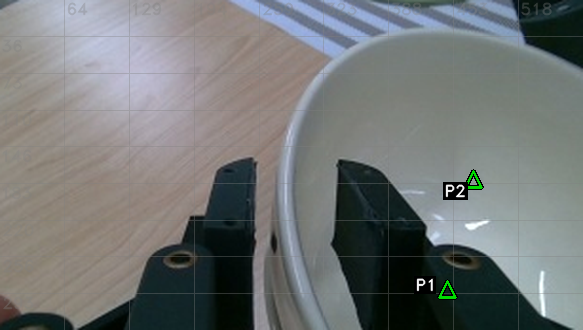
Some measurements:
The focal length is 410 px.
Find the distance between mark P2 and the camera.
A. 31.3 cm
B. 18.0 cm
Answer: B.
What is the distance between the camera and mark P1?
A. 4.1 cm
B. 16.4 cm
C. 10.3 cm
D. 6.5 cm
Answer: D.
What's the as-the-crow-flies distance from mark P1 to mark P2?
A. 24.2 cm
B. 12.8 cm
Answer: B.
